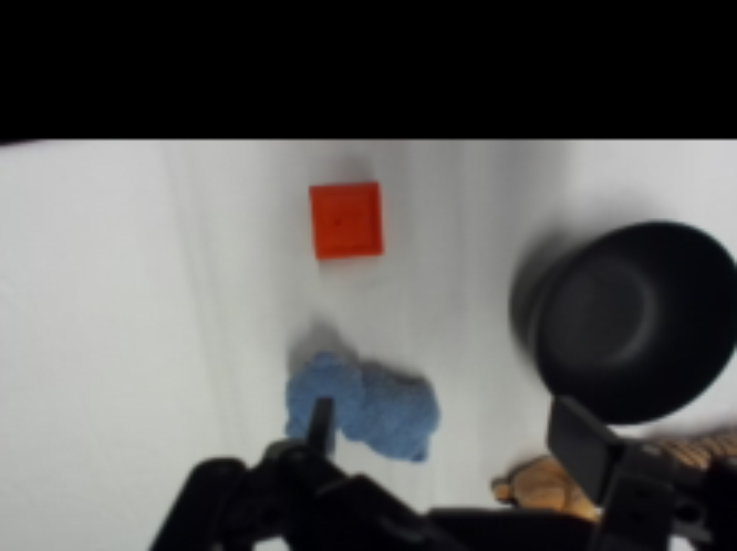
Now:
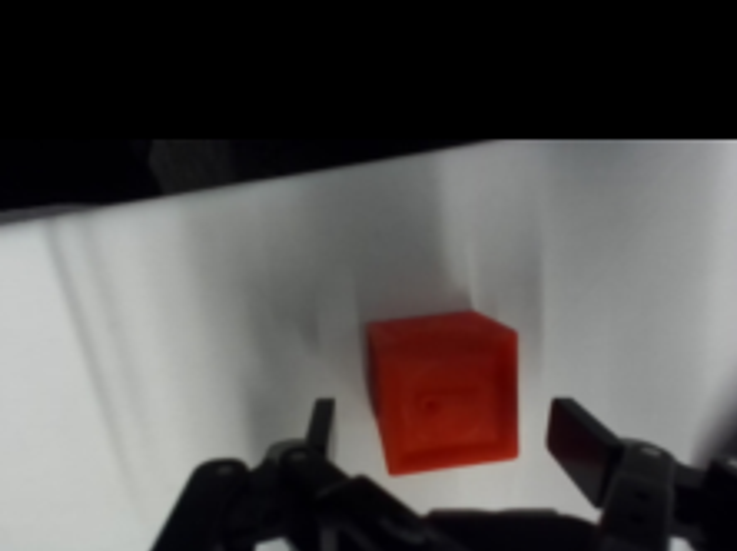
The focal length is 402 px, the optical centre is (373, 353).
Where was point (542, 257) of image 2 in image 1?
[415, 157]
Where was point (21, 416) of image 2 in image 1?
[127, 237]
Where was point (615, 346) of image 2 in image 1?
[459, 213]
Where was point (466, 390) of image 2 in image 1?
[358, 213]
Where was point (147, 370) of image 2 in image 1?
[196, 213]
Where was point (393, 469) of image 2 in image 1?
[322, 257]
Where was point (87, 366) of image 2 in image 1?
[164, 210]
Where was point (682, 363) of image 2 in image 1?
[499, 226]
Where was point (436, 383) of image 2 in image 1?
[343, 209]
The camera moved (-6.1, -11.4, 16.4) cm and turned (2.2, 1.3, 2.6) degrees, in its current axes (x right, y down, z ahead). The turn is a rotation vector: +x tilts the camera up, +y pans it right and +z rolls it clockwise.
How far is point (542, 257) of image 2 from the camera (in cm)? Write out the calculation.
Same point in image 1: (415, 157)
Lens distortion: small
Without the rotation = (415, 157) rotated by (-2.2, -1.3, -2.6) degrees = (397, 175)
Shift in x = 397 - 542 = -145 px
Pixels from centre = 397 - 373 = 24 px
Depth = (focal length · move right - pixels from centre · move ahead) / shift = (402 · (-6.1) - 24 · 16.4) / (-145) = (-2452.2 - 393.6) / (-145) = -2845.8 / (-145) = 19.6 cm
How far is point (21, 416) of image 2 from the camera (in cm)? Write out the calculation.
Same point in image 1: (127, 237)
Lens distortion: small
Without the rotation = (127, 237) rotated by (-2.2, -1.3, -2.6) degrees = (112, 263)
Shift in y = 263 - 416 = -153 px
Pixels from centre = 263 - 353 = -90 px
Depth = (focal length · move down - pixels from centre · move ahead) / shift = (402 · (-11.4) - (-90) · 16.4) / (-153) = (-4582.8 - (-1476)) / (-153) = -3106.8 / (-153) = 20.3 cm
